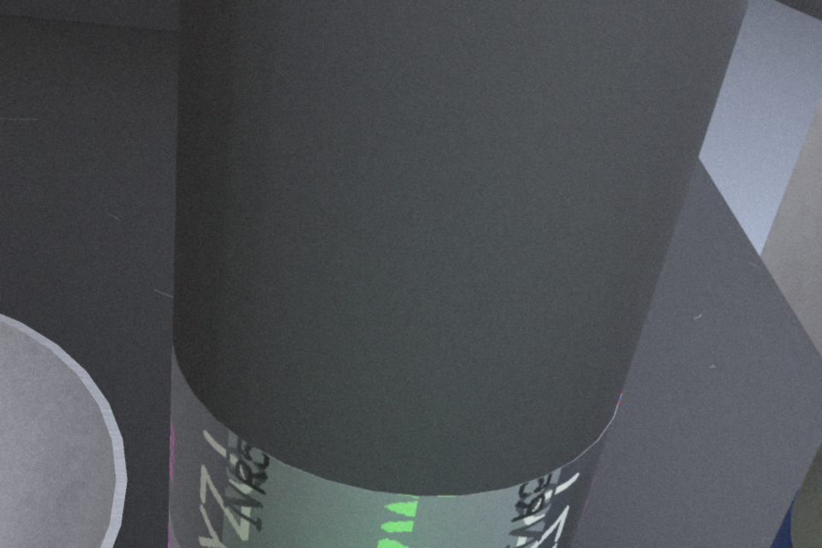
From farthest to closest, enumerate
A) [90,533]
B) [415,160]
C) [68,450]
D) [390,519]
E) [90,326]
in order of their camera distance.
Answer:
[90,326] → [68,450] → [90,533] → [390,519] → [415,160]

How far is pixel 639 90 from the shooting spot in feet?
0.468

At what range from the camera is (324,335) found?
161 millimetres

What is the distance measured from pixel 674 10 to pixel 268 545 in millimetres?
112

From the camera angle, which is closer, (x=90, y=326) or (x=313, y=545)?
(x=313, y=545)

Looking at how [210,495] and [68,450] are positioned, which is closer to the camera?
[210,495]

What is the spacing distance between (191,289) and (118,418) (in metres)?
0.239

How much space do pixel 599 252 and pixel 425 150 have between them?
0.033m

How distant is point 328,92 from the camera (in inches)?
5.54

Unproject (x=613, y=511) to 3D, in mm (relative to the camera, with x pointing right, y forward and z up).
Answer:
(75, 398, -87)

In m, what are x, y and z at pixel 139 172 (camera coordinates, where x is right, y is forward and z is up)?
(-0.138, 0.550, 0.052)

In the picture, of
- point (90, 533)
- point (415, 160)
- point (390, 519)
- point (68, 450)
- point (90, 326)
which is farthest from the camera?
point (90, 326)

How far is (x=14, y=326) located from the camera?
1.143 feet

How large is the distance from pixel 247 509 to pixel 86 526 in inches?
5.57

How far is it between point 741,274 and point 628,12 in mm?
437

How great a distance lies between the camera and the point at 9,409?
1.150 ft

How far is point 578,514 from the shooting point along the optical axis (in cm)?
20.9

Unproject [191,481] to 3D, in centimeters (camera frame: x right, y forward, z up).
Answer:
(-4.1, 20.1, -3.9)

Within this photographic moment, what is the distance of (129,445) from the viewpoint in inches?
15.41

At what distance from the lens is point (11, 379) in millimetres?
351

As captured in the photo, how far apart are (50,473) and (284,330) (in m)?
0.202

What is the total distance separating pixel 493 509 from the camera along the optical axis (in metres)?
0.182

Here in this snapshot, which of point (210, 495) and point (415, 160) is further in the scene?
point (210, 495)
